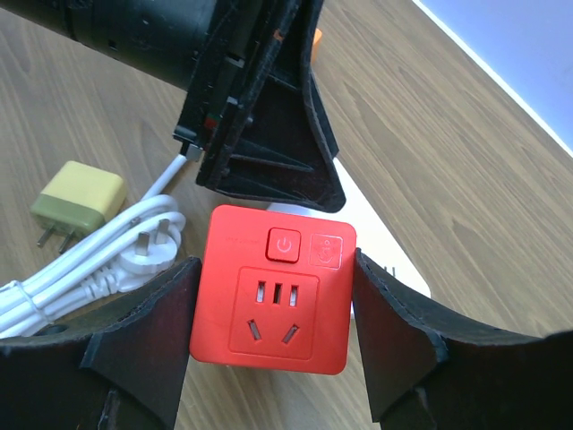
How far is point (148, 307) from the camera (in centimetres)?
9.3

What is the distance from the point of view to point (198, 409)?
20.5cm

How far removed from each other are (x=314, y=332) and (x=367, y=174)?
0.223 m

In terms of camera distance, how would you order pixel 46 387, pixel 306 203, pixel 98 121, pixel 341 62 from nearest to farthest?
1. pixel 46 387
2. pixel 306 203
3. pixel 98 121
4. pixel 341 62

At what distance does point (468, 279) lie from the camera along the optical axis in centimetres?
29.5

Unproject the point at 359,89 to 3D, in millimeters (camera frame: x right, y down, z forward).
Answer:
(79, -142, 392)

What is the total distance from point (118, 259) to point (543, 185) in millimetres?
423

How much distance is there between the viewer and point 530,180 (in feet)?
1.253

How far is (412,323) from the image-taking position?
77mm

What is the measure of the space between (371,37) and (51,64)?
0.362m

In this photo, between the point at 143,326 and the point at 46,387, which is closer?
the point at 46,387

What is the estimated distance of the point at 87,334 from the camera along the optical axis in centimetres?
7.1

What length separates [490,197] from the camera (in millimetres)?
353

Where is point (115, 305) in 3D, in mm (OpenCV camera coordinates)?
(-46, 23, 93)

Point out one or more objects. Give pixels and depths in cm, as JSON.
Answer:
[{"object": "red socket cube", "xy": [273, 300], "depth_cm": 13.4}, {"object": "white three-pin plug", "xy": [144, 255], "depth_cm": 20.6}]

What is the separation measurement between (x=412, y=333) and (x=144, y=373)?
0.067m

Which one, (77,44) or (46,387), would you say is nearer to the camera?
(46,387)

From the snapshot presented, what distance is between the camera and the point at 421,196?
331 millimetres
